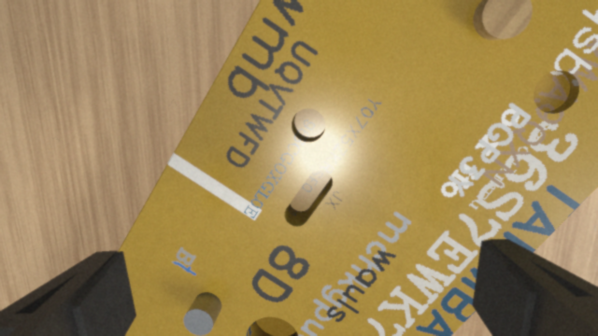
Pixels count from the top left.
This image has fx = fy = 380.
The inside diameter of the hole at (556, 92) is 0.011 m.
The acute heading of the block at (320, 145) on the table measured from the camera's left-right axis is 57 degrees.
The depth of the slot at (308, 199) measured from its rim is 0.013 m.
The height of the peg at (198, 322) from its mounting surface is 0.009 m.
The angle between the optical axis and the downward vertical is 17 degrees.
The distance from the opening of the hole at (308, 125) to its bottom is 0.008 m.
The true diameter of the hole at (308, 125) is 0.010 m.
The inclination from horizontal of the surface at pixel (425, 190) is 0 degrees.
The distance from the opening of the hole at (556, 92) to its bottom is 0.004 m.
